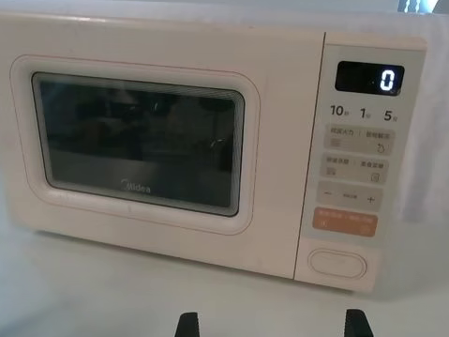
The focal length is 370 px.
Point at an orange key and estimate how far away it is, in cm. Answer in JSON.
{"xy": [344, 222], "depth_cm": 34.6}
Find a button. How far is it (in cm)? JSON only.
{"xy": [336, 263], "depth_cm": 36.3}
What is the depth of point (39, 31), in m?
0.339
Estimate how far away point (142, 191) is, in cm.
39.0
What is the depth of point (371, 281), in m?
0.363
